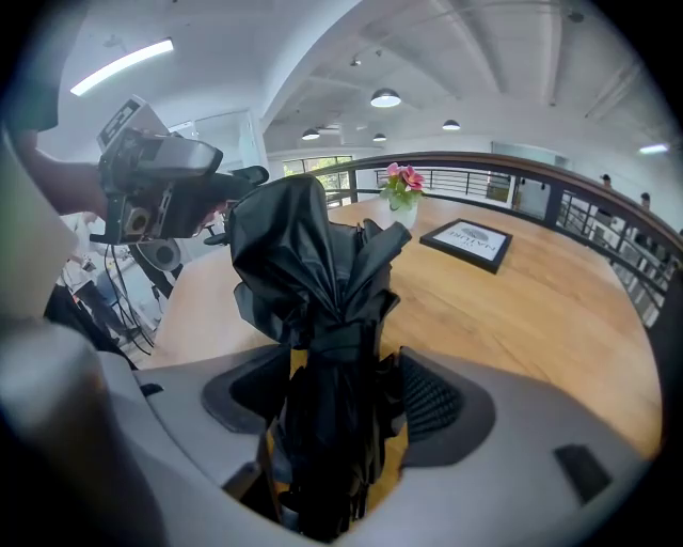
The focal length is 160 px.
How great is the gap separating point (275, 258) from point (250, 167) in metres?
1.300

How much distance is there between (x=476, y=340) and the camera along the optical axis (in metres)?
0.127

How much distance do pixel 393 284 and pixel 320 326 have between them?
0.454 feet

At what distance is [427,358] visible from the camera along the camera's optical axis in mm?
79

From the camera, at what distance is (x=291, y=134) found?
369.0 cm

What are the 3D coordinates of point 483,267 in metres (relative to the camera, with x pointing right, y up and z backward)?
(0.224, 0.004, -0.213)

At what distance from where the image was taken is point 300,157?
170.37 inches

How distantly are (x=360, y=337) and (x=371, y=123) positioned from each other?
6.654 metres

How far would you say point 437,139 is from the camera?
3.937 m

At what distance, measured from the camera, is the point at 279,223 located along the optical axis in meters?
0.104

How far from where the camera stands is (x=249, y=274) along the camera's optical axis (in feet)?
0.337

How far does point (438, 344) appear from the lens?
0.134 metres

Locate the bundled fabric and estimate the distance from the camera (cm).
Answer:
(315, 278), 11.6 cm

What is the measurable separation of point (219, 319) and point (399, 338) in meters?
0.233

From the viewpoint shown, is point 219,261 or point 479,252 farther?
point 219,261

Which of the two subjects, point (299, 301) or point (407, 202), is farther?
point (407, 202)

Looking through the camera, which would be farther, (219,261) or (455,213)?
(455,213)

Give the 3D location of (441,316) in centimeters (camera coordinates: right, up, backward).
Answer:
(10.7, -5.2, -16.0)
